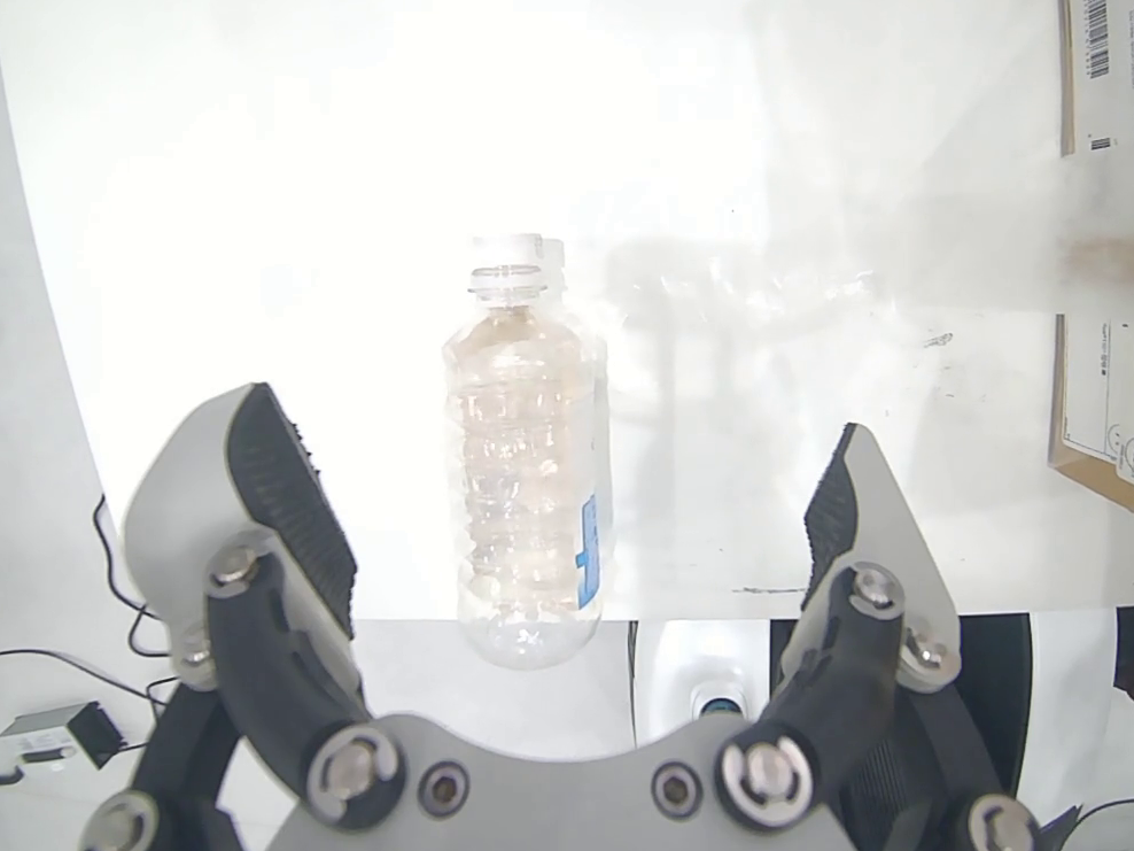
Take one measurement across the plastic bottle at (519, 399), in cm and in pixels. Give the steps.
Real span ~ 17.7 cm
Endpoints: (511, 237), (534, 667)
Span in pixels = sqrt((534 - 511)**2 + (667 - 237)**2) = 431 px
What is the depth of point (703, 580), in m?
0.284
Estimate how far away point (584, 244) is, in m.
0.244
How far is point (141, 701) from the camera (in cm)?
109.4
